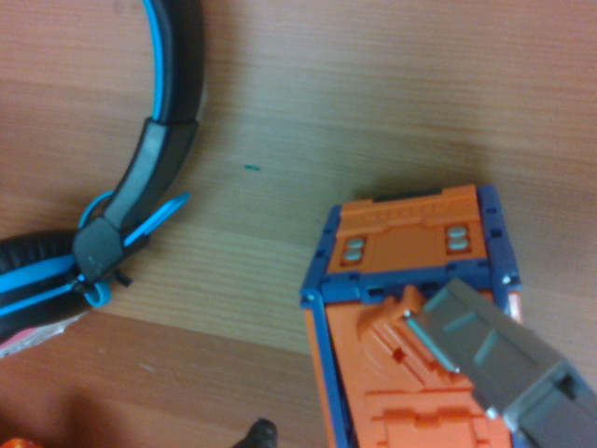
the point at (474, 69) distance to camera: 6.0 inches
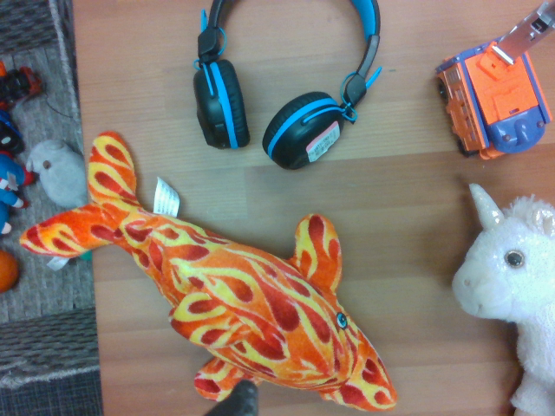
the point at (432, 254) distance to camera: 16.6 inches
